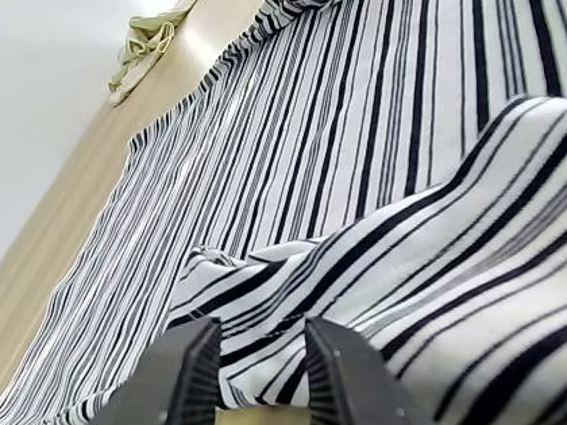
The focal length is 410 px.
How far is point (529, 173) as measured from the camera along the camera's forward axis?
0.11 metres

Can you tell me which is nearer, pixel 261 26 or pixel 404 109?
pixel 404 109

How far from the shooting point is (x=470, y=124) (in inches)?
5.89

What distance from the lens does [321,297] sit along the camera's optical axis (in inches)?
5.03

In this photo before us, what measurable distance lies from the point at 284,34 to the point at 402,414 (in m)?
0.33

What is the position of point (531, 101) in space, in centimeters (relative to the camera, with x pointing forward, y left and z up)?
(11.9, -6.5, 2.8)

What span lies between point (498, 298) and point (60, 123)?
811 millimetres

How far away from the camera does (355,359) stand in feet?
0.23

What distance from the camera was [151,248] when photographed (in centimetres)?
27.3

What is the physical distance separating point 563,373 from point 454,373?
0.063ft

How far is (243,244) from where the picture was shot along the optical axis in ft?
0.65

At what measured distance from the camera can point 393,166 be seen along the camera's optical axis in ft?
0.53

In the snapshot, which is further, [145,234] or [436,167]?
[145,234]

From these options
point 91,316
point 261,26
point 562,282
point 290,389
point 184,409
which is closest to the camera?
point 184,409

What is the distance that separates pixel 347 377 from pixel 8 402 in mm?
309

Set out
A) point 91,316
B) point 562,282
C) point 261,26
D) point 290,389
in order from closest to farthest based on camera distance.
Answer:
1. point 562,282
2. point 290,389
3. point 91,316
4. point 261,26

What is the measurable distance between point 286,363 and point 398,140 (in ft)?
0.32

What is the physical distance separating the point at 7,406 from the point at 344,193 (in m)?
0.28

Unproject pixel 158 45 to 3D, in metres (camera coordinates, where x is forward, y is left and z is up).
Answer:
(0.673, 0.194, 0.253)

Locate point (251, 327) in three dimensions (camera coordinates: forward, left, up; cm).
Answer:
(14.1, 1.1, -4.1)

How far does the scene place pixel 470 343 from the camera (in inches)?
3.46

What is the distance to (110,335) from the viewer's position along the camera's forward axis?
0.767 ft

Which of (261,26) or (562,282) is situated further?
(261,26)
